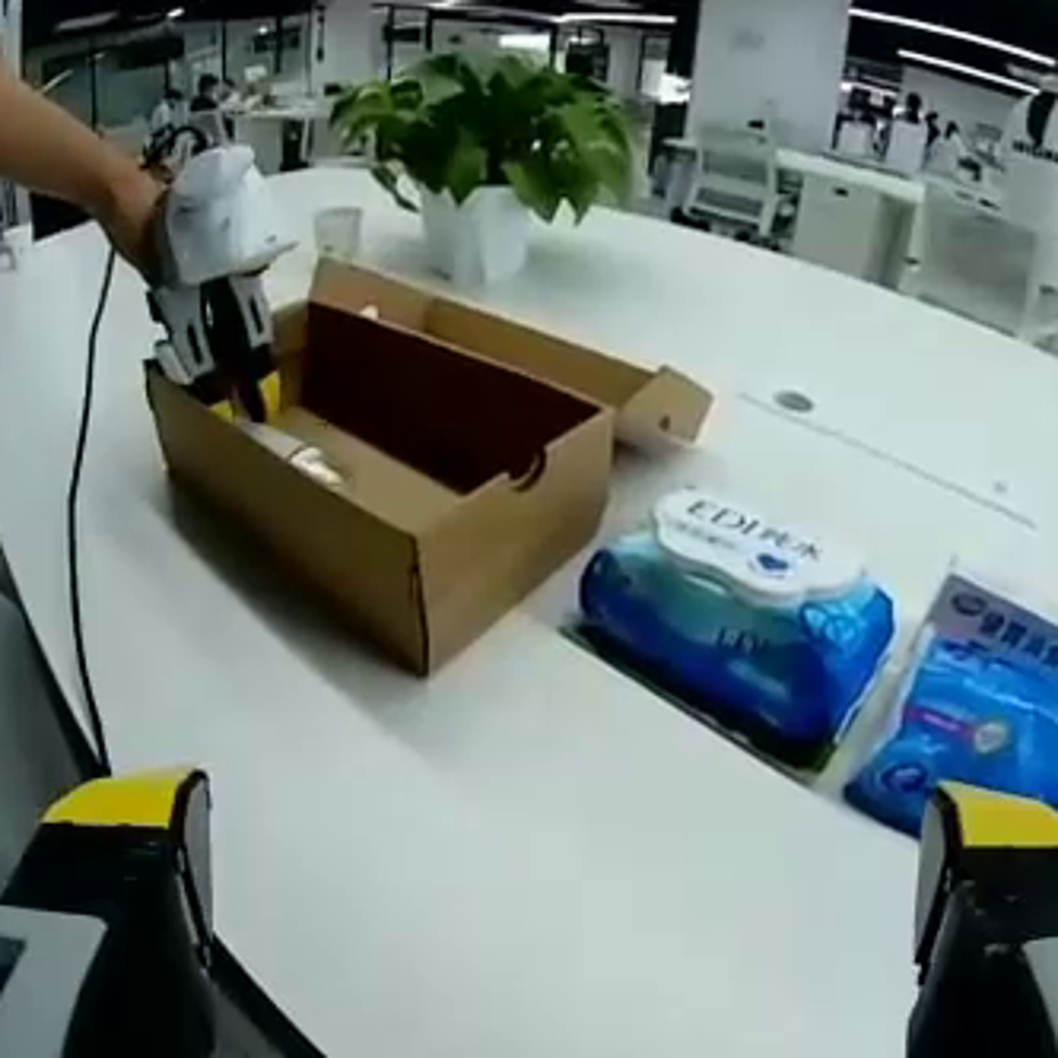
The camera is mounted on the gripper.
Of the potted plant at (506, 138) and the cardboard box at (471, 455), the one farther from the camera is the potted plant.
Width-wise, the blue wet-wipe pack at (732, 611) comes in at 9.8 centimeters.
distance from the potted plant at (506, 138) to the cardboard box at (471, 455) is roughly 45.7 centimeters
